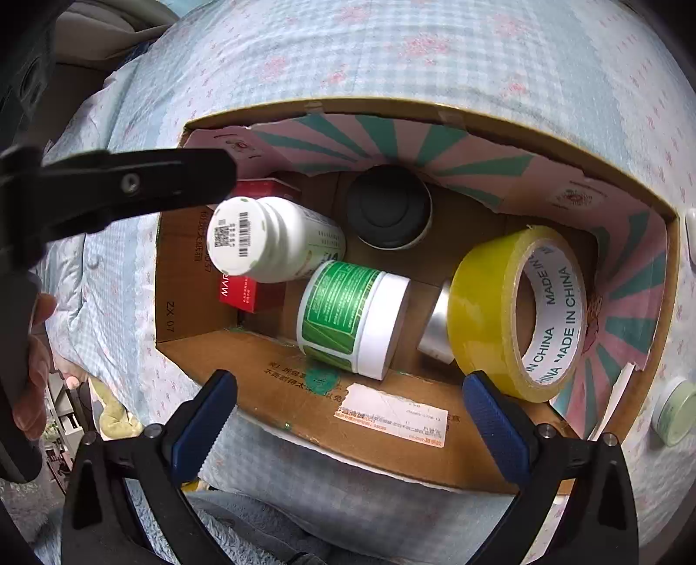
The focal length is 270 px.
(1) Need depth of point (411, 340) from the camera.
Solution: ~19.2 cm
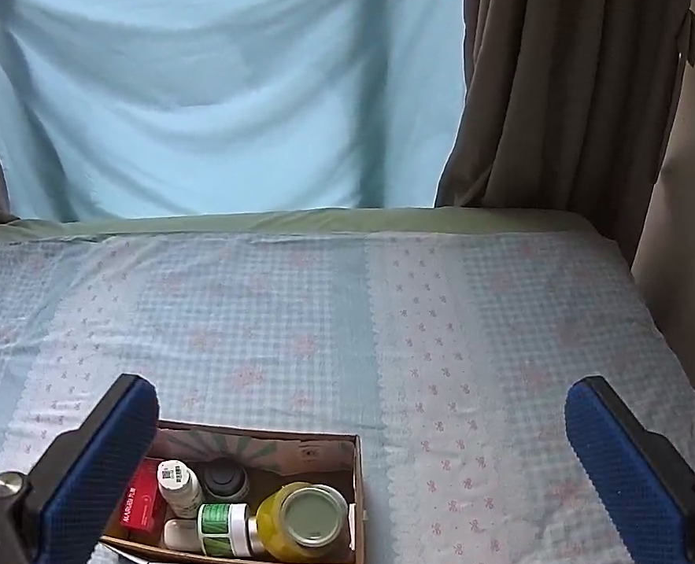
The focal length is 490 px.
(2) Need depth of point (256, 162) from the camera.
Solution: ~113.4 cm
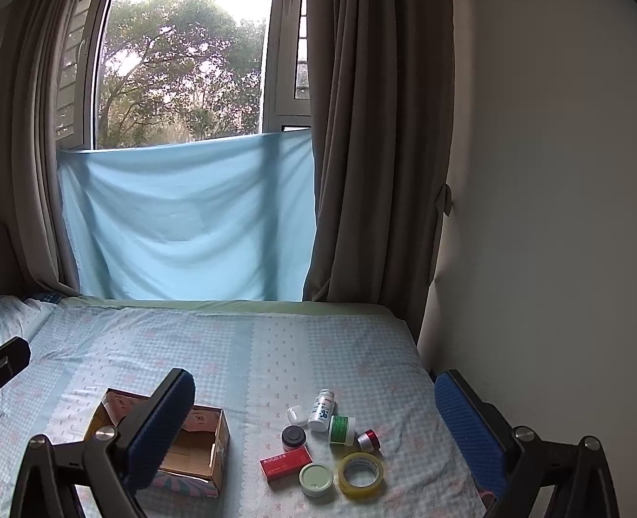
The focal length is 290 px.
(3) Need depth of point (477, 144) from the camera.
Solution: ~74.5 cm
